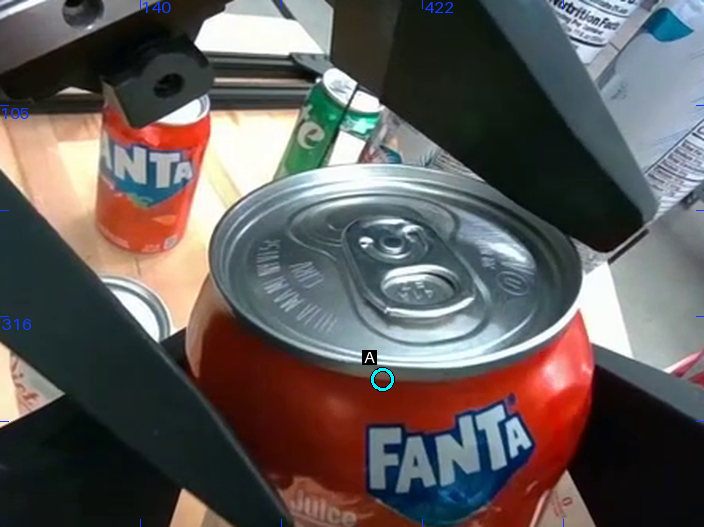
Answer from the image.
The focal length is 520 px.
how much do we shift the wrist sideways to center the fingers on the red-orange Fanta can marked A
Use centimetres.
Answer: 0.4 cm left
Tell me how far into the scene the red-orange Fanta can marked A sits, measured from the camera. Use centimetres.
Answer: Roughly 6.6 cm
